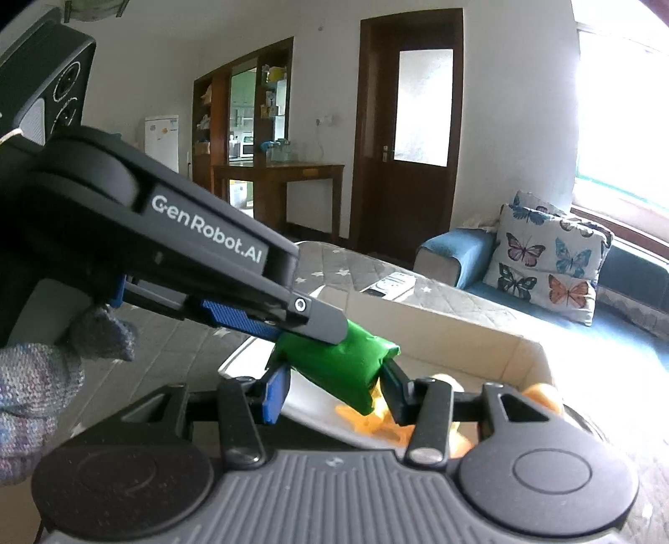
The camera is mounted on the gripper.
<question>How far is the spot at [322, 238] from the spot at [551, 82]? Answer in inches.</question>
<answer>Close to 89.9 in.</answer>
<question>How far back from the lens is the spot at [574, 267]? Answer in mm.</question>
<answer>I'd estimate 1174 mm.</answer>
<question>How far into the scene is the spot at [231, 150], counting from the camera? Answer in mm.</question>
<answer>The spot at [231, 150] sits about 4113 mm away.</answer>
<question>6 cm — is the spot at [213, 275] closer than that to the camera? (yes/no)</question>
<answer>no</answer>
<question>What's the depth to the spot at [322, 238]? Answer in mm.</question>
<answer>I'd estimate 2812 mm.</answer>
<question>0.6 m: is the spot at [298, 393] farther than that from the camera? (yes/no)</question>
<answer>no</answer>
